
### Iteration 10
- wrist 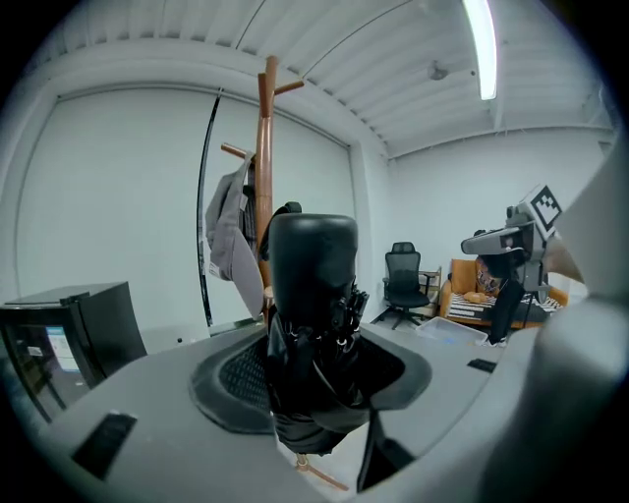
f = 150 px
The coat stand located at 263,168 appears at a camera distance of 0.25 m.

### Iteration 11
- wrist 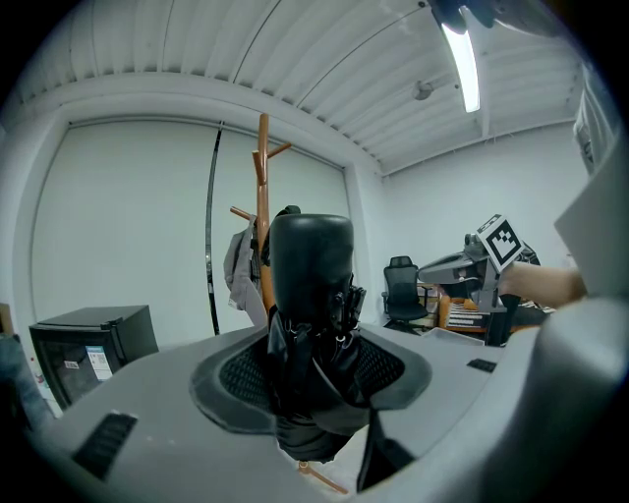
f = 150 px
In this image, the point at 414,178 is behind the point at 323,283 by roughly 1.91 m.
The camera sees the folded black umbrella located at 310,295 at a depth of 0.09 m.
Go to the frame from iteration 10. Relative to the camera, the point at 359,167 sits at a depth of 1.68 m.
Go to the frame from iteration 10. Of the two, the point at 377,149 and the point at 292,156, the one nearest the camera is the point at 292,156.
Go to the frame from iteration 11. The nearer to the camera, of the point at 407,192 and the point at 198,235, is the point at 198,235.
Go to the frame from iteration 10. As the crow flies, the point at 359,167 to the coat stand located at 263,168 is 1.83 m.
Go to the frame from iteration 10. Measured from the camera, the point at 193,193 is 0.75 m away.
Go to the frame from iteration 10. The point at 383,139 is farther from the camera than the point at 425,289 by 0.28 m.
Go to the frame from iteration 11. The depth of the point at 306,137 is 1.35 m.
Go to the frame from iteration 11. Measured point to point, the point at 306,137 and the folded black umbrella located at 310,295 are 1.78 m apart.
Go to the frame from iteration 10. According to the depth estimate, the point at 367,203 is 1.67 m from the camera.
